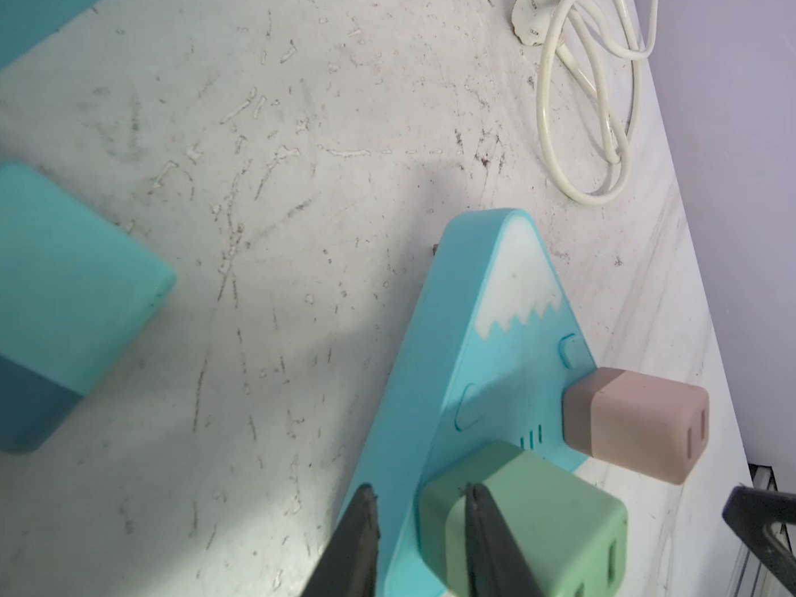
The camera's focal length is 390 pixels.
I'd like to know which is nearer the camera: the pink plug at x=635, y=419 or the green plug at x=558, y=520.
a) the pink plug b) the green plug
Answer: b
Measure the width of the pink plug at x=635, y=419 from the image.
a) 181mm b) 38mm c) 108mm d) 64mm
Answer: b
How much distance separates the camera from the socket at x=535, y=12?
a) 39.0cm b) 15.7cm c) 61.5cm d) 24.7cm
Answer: d
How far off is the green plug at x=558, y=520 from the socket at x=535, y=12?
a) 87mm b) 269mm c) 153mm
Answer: b
